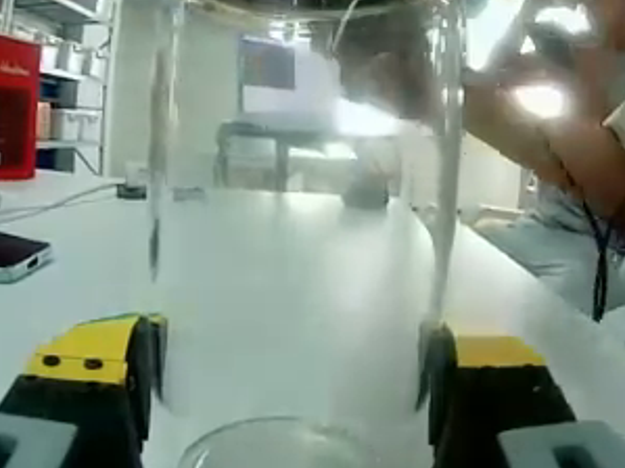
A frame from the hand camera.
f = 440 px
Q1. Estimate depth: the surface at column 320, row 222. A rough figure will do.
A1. 0.09 m

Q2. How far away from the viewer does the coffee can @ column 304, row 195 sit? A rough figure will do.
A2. 0.09 m

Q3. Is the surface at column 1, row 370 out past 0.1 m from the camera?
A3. Yes

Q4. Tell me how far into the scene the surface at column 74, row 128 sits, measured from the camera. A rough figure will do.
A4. 2.91 m

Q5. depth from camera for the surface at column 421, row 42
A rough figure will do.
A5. 0.08 m

